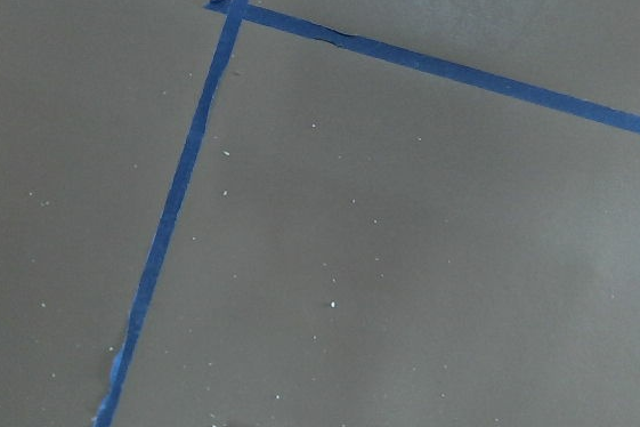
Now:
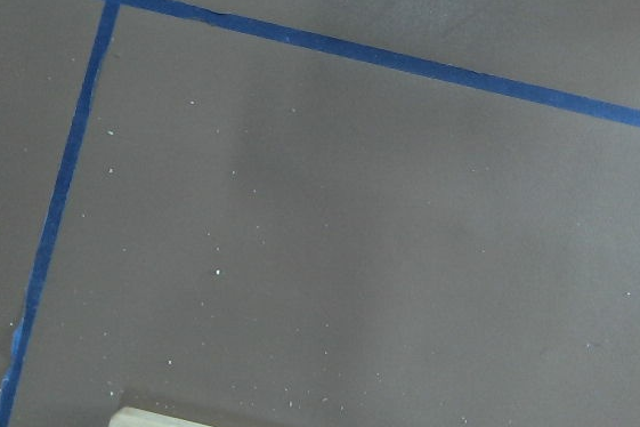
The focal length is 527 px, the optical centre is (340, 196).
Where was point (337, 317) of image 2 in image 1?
[456, 358]
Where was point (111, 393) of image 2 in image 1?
[213, 426]
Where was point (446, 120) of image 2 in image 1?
[579, 157]
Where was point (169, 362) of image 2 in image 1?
[277, 397]
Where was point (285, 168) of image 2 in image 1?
[408, 199]
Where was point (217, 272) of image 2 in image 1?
[332, 304]
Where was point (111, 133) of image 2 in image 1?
[227, 153]
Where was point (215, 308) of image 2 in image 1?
[327, 342]
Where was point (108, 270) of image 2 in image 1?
[217, 296]
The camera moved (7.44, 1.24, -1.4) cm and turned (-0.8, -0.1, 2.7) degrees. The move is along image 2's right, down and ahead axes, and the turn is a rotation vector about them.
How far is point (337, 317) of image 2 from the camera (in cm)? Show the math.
Same point in image 1: (456, 358)
Lens distortion: small
Without the rotation = (456, 358) rotated by (0.8, 0.1, -2.7) degrees = (464, 344)
Disparity in x = 464 - 337 = 127 px
Pixels from centre = 464 - 340 = 124 px
Depth = (focal length * move right - pixels from centre * move ahead) / disparity = (527 * 7.44 - 124 * (-1.4)) / 127 = (3920.88 - (-173.6)) / 127 = 4094.48 / 127 = 32.2 cm
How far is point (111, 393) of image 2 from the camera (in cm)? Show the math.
Same point in image 1: (213, 426)
Lens distortion: small
Without the rotation = (213, 426) rotated by (0.8, 0.1, -2.7) degrees = (225, 423)
Disparity in x = 225 - 111 = 114 px
Pixels from centre = 225 - 340 = -115 px
Depth = (focal length * move right - pixels from centre * move ahead) / disparity = (527 * 7.44 - (-115) * (-1.4)) / 114 = (3920.88 - 161) / 114 = 3759.88 / 114 = 33.0 cm
